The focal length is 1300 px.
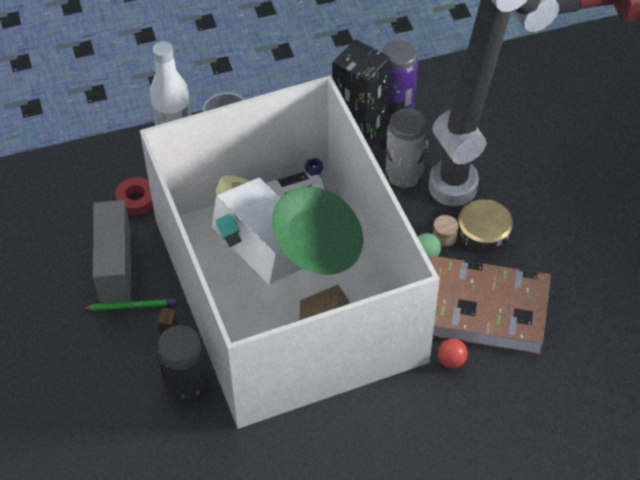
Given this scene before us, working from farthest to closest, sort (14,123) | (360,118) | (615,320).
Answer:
(14,123), (360,118), (615,320)

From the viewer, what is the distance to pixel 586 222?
2081 millimetres

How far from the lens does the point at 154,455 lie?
72.61 inches

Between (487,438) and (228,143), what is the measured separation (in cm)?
59.0

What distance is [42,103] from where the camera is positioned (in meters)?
3.164

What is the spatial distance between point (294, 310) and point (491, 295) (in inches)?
11.75

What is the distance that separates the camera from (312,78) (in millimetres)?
3208

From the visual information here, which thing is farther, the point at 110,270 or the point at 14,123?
the point at 14,123

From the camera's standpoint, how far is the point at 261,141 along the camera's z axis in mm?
2023

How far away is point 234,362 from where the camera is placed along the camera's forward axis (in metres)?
1.723

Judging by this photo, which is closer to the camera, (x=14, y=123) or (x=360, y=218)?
(x=360, y=218)

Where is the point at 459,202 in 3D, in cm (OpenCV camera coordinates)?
(22.4, -6.0, 209.1)

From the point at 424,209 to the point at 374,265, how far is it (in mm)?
139

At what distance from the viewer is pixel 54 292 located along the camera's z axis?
200.8cm

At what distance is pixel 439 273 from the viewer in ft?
6.524

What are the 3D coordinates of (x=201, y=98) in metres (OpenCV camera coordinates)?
(-0.288, -0.344, 3.171)

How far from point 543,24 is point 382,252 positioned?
0.418 m

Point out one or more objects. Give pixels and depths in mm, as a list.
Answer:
- block (167, 319): 1939 mm
- can (485, 225): 2035 mm
